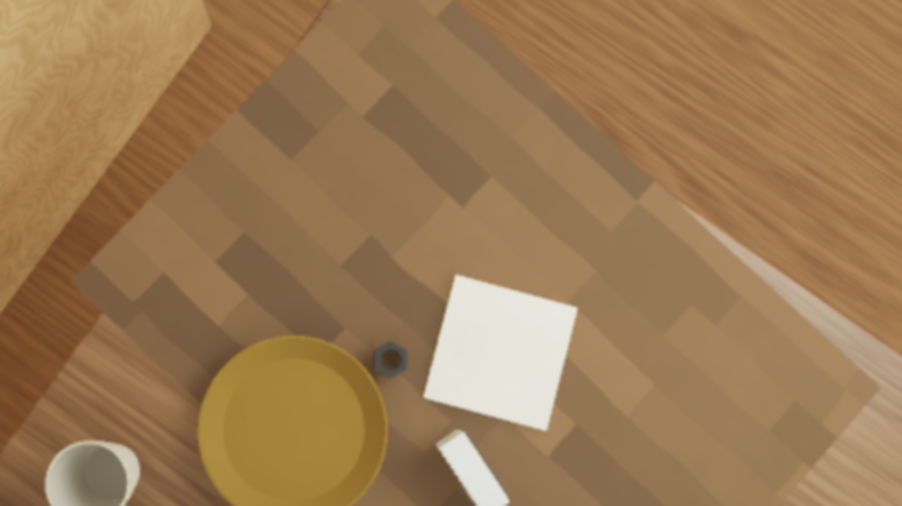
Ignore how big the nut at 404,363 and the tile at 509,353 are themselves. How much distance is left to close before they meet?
0.8 in
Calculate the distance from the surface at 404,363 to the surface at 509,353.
3.4 in
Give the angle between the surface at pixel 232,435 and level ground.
3°
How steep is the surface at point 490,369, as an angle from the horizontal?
0°
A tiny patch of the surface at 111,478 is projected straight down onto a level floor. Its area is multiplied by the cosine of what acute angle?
0°
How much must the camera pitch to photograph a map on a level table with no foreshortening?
8°
